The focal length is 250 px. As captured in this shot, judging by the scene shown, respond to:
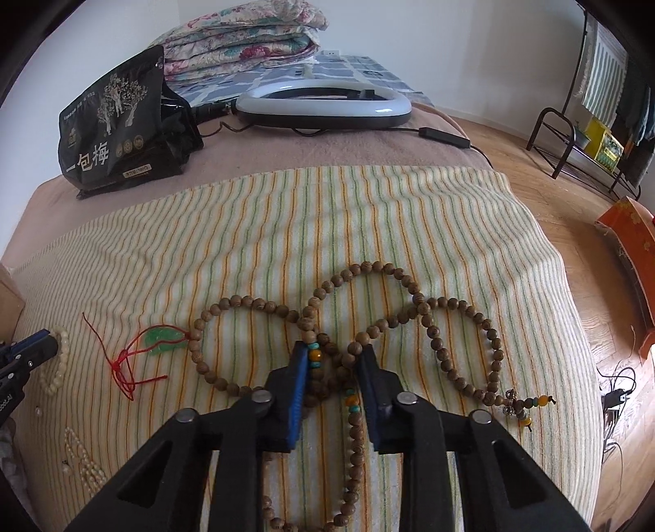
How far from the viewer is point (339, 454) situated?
0.09 metres

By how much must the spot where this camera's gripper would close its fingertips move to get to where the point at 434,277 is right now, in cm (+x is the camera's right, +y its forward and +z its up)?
(6.1, 1.0, 4.0)

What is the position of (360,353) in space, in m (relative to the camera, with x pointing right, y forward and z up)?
(0.013, 0.108, -0.031)

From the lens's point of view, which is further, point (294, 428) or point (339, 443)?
point (339, 443)

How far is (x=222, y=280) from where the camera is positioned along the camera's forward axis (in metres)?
0.14

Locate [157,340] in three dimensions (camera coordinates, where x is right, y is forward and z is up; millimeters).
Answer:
(-99, 118, -32)

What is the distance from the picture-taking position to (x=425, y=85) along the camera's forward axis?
1.06 meters

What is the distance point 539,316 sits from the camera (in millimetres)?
127

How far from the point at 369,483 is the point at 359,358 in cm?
6.1

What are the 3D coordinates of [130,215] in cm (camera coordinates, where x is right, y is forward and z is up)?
(-18.8, 17.6, 6.5)

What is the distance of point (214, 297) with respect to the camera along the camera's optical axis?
133mm

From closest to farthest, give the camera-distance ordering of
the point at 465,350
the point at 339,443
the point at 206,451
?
the point at 206,451, the point at 339,443, the point at 465,350

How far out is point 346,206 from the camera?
6.72 inches

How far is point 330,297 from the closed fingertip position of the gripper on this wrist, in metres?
0.03

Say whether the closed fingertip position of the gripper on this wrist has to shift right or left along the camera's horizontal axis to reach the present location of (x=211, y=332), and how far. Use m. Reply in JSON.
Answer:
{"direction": "left", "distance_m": 0.065}

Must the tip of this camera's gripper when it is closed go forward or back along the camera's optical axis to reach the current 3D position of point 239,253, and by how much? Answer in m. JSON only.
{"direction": "forward", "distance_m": 0.019}

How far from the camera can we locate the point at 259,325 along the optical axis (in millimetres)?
126

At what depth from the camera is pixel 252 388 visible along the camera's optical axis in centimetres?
10.0

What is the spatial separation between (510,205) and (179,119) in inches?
13.49

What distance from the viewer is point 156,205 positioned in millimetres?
181

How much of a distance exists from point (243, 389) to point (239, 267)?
71 mm

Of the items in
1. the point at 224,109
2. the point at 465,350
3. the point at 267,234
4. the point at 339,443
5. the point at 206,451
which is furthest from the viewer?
the point at 224,109

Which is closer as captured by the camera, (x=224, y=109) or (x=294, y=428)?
(x=294, y=428)

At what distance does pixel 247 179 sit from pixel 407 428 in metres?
0.21

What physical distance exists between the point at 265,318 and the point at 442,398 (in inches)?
3.91

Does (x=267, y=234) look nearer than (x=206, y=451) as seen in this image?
No

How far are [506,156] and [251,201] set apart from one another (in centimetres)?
140.9
